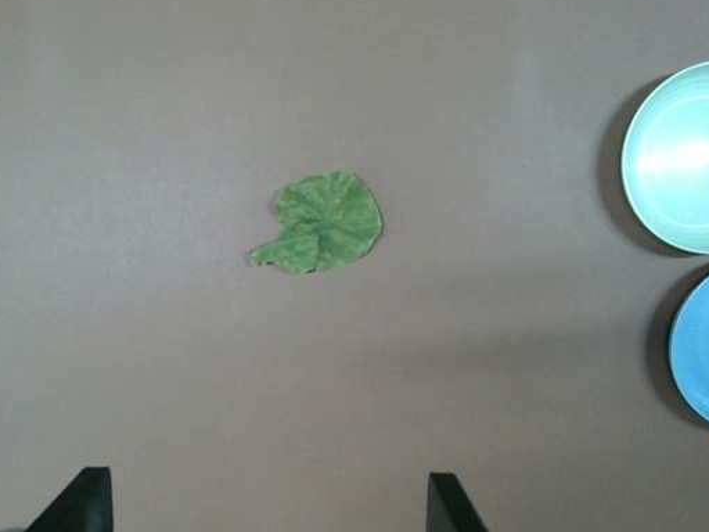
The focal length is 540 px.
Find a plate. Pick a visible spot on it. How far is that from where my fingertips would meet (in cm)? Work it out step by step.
Where the fingertips would meet: pixel (271, 498), depth ~ 16.4 cm
Plate: pixel (683, 144), depth ~ 57.0 cm
Ahead = object depth - fingertip depth = 57.0 - 16.4 = 40.6 cm
Right of the fingertips ~ 41.6 cm
Down from the fingertips ~ -22.4 cm
Distance = sqrt(ahead**2 + right**2 + down**2) = sqrt(40.6**2 + 41.6**2 + (-22.4)**2) = 62.3 cm
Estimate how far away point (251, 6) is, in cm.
57.6
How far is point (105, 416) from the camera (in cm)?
61.7
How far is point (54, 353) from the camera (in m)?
0.613
